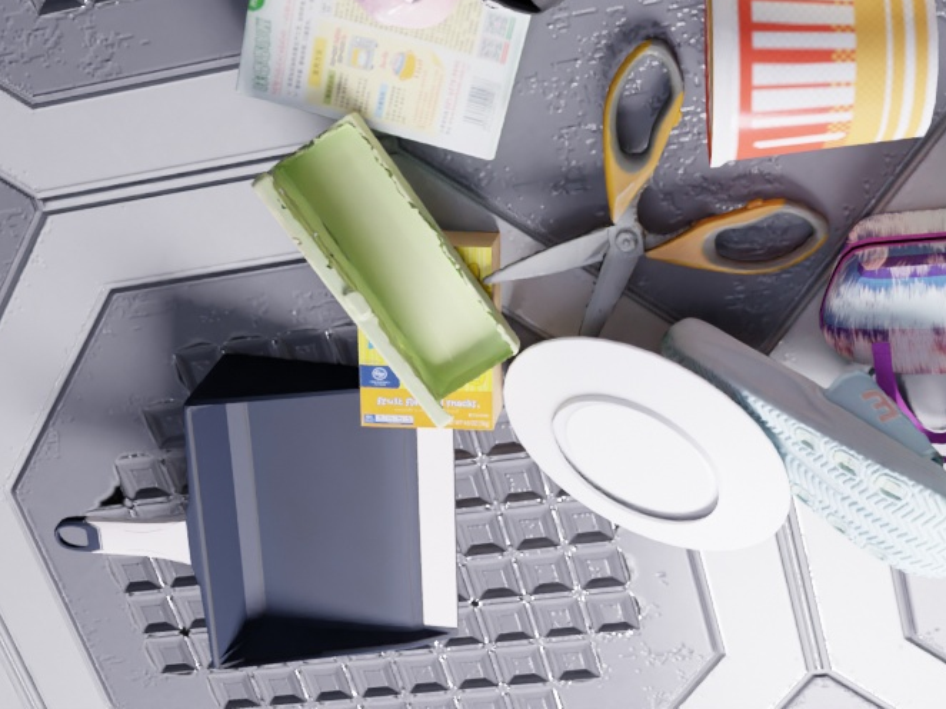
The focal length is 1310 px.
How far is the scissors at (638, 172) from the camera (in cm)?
83.4
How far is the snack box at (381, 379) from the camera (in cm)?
87.7
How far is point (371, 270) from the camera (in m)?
0.774
